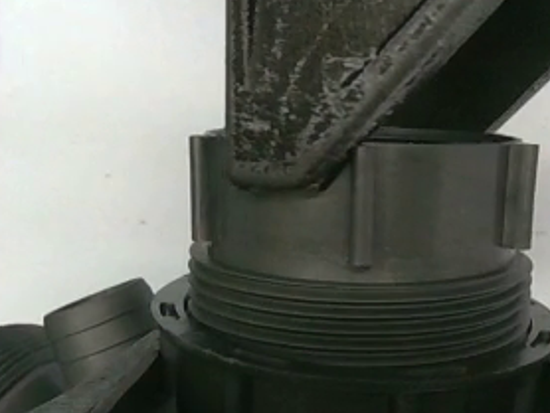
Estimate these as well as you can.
From the look of it, the spot at (212, 103) is 338 mm from the camera.
The nearer to the camera, of the spot at (366, 346) and the spot at (513, 78), is the spot at (366, 346).
The camera sees the spot at (159, 340) at a depth of 133 mm.
